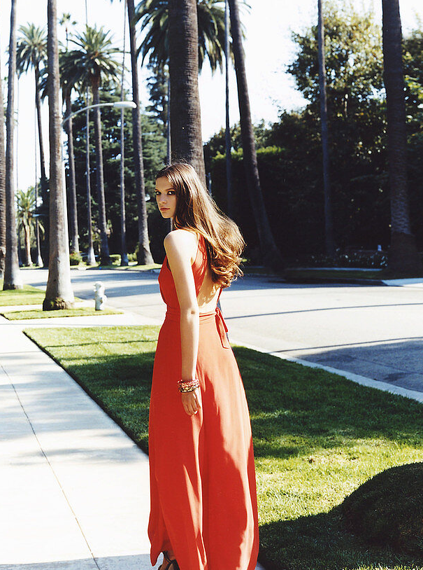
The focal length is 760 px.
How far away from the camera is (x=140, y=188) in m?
48.3

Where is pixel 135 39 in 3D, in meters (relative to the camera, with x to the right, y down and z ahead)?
(-4.69, -15.09, 46.28)

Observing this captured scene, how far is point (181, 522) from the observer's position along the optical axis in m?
3.39

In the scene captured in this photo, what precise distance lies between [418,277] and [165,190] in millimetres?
22296

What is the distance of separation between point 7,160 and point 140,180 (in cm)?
1873

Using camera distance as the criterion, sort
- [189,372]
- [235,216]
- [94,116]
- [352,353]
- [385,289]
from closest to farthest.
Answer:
1. [189,372]
2. [352,353]
3. [385,289]
4. [235,216]
5. [94,116]

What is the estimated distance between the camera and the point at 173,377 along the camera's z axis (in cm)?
348

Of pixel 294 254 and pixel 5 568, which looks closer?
pixel 5 568

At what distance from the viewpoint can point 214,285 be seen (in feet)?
11.9

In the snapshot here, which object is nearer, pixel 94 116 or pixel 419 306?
pixel 419 306

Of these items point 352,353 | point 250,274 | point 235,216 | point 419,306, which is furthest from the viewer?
point 235,216

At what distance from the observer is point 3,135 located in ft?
105

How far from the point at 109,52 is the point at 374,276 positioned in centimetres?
4244

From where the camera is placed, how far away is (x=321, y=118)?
33.1 meters

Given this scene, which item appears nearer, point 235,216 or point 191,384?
point 191,384

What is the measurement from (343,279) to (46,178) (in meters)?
54.4

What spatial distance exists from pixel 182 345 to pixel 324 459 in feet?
8.91

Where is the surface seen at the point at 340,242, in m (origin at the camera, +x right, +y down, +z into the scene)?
(6.06, -2.00, 35.95)

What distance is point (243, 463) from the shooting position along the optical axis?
348 centimetres

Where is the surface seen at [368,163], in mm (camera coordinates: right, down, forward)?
(7193, -5554, 34799)

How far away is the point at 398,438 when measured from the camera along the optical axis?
615 cm

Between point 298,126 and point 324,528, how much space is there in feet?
117

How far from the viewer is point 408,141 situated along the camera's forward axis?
2984 cm
